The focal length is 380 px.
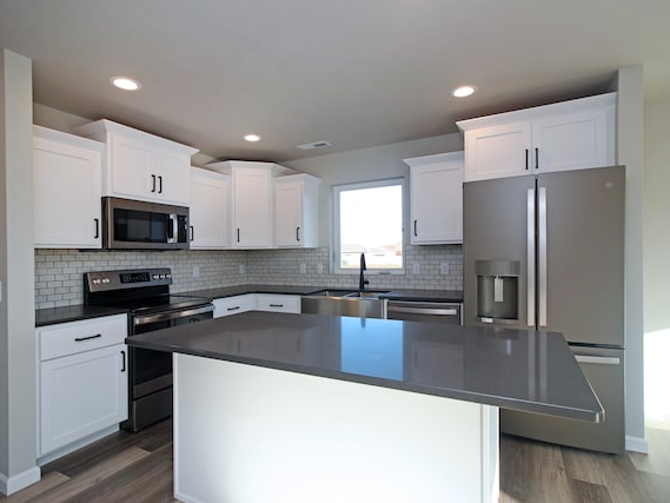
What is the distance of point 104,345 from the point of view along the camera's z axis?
2.59 metres

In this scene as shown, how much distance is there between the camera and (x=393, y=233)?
163 inches

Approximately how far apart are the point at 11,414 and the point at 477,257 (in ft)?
9.97

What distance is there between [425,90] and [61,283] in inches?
121

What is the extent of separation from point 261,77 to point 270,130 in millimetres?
1046

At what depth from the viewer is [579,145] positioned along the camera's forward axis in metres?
2.71

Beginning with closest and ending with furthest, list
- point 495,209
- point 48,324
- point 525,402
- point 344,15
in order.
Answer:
1. point 525,402
2. point 344,15
3. point 48,324
4. point 495,209

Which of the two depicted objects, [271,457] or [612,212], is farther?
[612,212]

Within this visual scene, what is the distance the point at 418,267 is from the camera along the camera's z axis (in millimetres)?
3949

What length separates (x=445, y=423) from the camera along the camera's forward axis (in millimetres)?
1302

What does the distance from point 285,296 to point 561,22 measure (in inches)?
119

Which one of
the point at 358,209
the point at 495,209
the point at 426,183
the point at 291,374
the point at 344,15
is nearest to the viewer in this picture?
the point at 291,374

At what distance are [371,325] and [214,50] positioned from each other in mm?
1747

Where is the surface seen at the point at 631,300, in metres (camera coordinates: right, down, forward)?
(1.94, 0.32, 2.54)

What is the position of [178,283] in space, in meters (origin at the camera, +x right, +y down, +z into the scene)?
(-1.65, 0.34, 3.99)

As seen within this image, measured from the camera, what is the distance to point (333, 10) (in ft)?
5.97

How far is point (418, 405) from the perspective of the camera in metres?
1.34

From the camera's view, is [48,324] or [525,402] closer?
[525,402]

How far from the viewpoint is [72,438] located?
241 centimetres

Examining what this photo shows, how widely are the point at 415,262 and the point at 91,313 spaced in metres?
2.87

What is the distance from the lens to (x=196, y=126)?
3.38 meters

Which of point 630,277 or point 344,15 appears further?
point 630,277

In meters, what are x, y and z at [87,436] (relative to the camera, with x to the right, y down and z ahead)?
(-1.67, 1.25, 2.54)
